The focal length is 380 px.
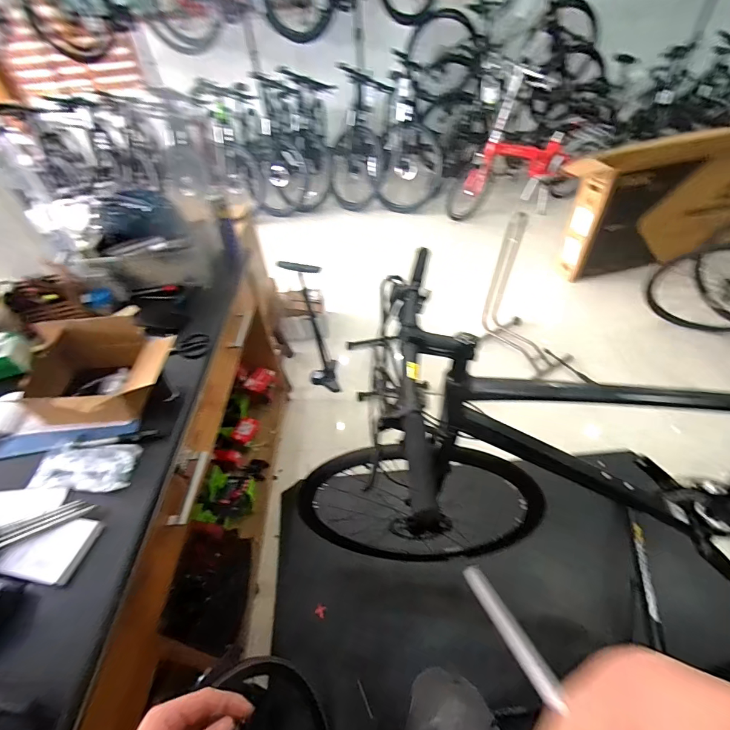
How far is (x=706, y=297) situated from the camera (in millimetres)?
2070

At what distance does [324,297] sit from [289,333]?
1.327 ft

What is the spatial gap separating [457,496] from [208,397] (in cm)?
109.2

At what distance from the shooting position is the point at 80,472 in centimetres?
75.0

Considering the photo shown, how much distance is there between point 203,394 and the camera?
1.018m

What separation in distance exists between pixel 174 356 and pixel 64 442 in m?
0.310

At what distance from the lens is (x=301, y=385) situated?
7.482 feet

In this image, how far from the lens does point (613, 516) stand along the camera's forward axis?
4.807 ft

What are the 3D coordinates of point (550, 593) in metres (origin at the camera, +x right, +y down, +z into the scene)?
(0.769, 0.948, 1.571)

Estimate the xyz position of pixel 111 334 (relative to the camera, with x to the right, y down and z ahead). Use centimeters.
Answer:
(-67.2, -8.1, 100.4)

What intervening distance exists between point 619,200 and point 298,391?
2.252 metres

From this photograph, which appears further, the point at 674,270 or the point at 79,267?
the point at 674,270

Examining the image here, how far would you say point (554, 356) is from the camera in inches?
82.25

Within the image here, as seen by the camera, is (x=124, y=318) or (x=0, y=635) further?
(x=124, y=318)

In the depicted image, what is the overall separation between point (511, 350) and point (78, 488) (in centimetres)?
197.0

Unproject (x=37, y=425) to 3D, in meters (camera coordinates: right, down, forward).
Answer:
(-0.797, 0.148, 0.922)

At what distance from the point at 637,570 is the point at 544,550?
426 mm

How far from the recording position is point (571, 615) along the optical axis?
1501 millimetres

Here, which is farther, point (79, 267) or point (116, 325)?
point (79, 267)

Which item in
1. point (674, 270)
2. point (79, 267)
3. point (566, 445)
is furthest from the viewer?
point (674, 270)

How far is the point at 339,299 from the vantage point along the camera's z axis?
2.480 meters

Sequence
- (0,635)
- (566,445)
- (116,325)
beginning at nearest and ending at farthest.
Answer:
(0,635)
(116,325)
(566,445)

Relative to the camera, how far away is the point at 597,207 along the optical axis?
89.96 inches
